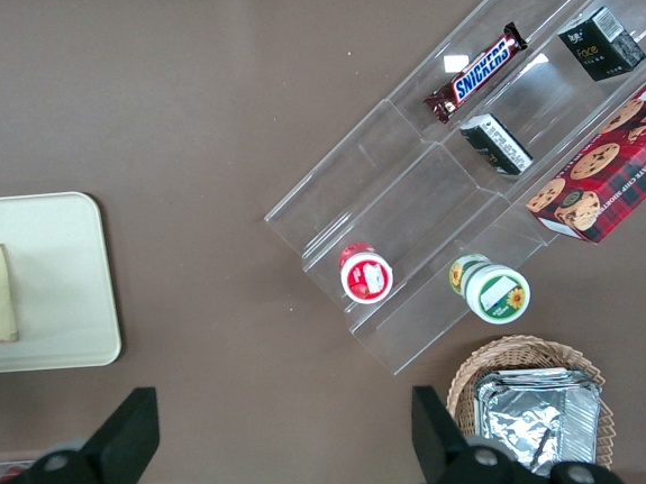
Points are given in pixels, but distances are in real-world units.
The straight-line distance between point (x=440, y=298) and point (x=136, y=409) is 0.498m.
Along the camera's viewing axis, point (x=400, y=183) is 0.594m out.
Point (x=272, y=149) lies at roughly 0.588m from the camera.
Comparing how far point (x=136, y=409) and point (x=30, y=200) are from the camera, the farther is point (x=30, y=200).
